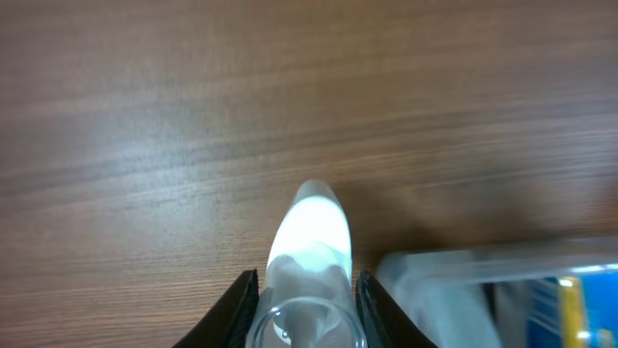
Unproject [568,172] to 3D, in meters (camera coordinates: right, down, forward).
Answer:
(0.222, -0.002, 0.267)

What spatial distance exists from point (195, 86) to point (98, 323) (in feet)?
0.708

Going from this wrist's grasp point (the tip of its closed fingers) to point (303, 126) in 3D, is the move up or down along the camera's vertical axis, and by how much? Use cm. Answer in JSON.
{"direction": "up", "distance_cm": 7.5}

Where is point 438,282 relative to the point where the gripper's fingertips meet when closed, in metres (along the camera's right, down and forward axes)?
(0.069, 0.023, 0.069)

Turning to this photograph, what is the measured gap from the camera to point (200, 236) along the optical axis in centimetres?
26.4

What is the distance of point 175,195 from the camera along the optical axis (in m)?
0.266

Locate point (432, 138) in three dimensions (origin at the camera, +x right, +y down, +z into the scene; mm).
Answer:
(104, -31, 267)

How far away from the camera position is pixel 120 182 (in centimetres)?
26.6

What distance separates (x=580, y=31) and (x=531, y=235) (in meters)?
0.183

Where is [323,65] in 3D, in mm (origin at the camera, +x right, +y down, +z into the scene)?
(12, -94, 270)

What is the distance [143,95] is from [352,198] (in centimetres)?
20.1

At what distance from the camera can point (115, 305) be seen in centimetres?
26.1

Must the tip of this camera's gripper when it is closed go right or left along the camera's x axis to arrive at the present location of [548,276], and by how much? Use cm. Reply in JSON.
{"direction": "right", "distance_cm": 14.8}

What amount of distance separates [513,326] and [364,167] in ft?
0.518

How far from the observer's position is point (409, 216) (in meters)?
0.265

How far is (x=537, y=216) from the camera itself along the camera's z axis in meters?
0.265

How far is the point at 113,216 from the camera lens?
26.5cm

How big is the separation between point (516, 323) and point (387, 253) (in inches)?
3.94

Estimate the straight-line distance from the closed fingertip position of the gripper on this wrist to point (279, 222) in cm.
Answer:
17.2

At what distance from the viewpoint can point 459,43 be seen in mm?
271

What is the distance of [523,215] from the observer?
0.869ft

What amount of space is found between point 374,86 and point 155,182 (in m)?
0.204
